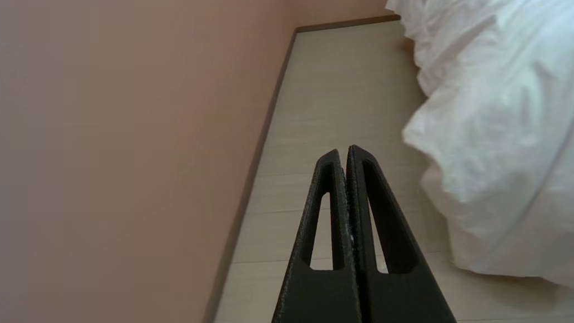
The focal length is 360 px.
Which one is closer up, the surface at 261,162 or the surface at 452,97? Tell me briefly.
the surface at 452,97
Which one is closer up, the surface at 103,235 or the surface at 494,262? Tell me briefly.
the surface at 103,235
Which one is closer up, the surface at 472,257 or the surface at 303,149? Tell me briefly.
the surface at 472,257
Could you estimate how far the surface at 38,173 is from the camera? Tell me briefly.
Approximately 46.6 centimetres.
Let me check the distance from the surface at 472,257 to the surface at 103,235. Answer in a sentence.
It's about 72.5 centimetres.
